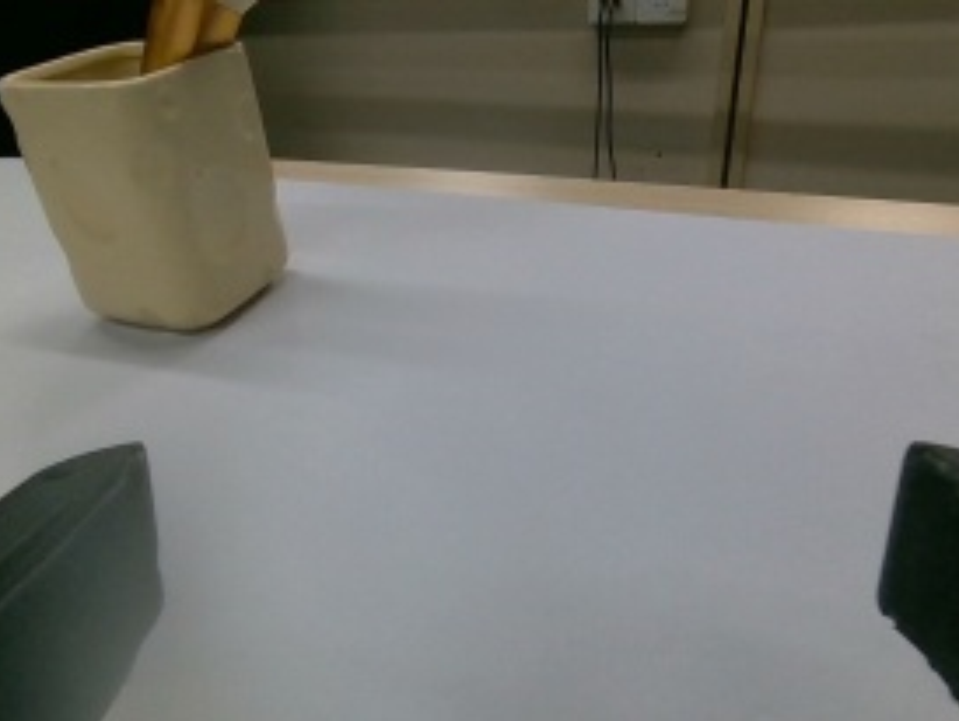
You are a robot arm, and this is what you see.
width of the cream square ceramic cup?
3.8 in
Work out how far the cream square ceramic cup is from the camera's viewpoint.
11.3 in
